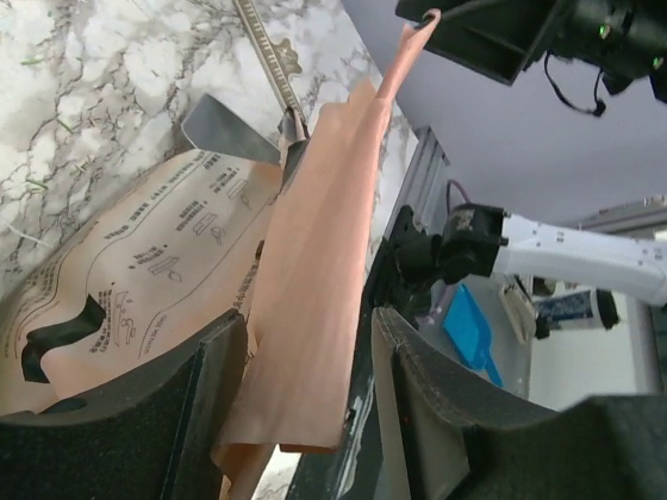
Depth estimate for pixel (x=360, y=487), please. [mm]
494 mm

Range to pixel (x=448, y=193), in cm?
85.9 cm

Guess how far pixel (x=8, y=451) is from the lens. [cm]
4.3 cm

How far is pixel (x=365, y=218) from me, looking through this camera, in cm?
15.2 cm

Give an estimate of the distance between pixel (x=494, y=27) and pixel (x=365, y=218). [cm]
24.7 cm

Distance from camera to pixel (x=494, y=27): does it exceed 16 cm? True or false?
true

